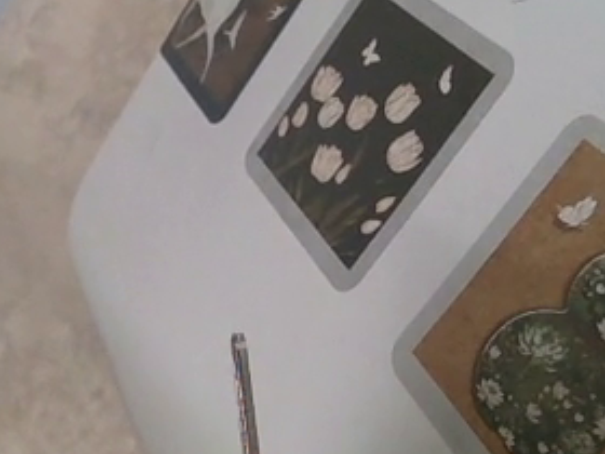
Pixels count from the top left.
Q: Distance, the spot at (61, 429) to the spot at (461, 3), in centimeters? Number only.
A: 27.0
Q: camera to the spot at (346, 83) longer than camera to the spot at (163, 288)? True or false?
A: false
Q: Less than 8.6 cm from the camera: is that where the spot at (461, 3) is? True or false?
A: false
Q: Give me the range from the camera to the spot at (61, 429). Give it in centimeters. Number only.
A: 33.3
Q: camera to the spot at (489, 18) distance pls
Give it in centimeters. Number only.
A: 11.1
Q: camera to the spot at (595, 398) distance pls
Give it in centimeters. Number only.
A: 8.5
